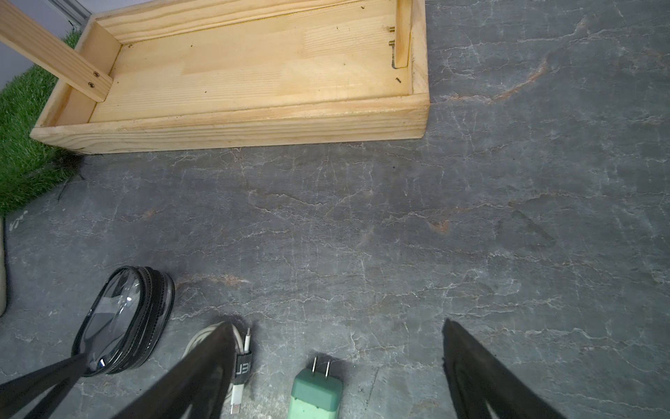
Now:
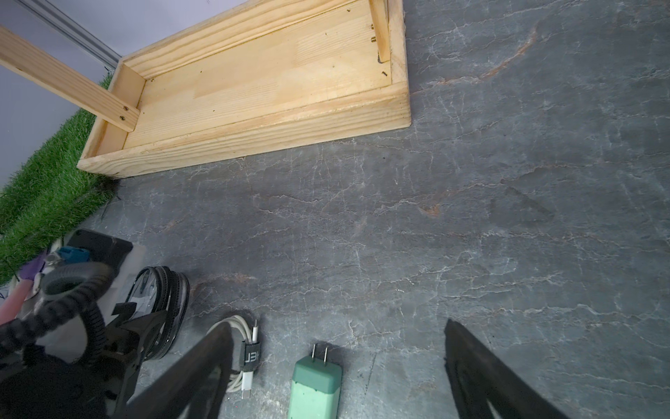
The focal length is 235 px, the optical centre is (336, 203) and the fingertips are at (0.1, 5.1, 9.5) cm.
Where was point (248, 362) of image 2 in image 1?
[239, 374]
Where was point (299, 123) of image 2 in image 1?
[310, 120]
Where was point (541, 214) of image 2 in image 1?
[544, 240]
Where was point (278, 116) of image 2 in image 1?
[286, 110]
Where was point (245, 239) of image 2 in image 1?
[238, 238]
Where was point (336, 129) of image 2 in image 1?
[347, 131]
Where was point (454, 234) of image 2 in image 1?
[461, 252]
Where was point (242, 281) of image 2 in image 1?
[233, 284]
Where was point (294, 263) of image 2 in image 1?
[293, 268]
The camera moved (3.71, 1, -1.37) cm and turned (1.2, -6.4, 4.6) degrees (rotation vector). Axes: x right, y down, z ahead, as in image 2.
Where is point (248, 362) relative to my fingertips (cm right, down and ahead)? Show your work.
In image 1: (239, 374)
Lens distortion: small
With the camera's turn undone = (239, 374) rotated by (-1.2, 6.4, -4.6) degrees = (281, 381)
Shift in x = 281 - 248 = 33 px
Pixels from centre = 281 - 336 = -55 px
Depth = (focal length * move right - pixels from centre * move ahead) / shift = (235 * 3.71 - (-55) * (-1.37)) / 33 = (871.85 - 75.35) / 33 = 796.5 / 33 = 24.1 cm
Right of the camera ~ -9.1 cm
Down from the camera ~ 15.2 cm
From the fingertips = (right, down, depth) - fingertips = (-9.1, 15.2, 24.1) - (0.1, 5.1, 9.5) = (-9.2, 10.1, 14.6) cm
Would closing now pinch that exact spot? no
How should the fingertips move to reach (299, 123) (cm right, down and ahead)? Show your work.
In image 1: (310, 120)
Lens distortion: small
With the camera's turn undone = (310, 120) rotated by (-1.2, 6.4, -4.6) degrees = (330, 127)
Shift in x = 330 - 299 = 31 px
Pixels from centre = 330 - 336 = -6 px
Depth = (focal length * move right - pixels from centre * move ahead) / shift = (235 * 3.71 - (-6) * (-1.37)) / 31 = (871.85 - 8.22) / 31 = 863.63 / 31 = 27.9 cm
Right of the camera ~ -4.3 cm
Down from the camera ~ -8.9 cm
From the fingertips = (right, down, depth) - fingertips = (-4.3, -8.9, 27.9) - (0.1, 5.1, 9.5) = (-4.4, -14.0, 18.4) cm
Would closing now pinch that exact spot? no
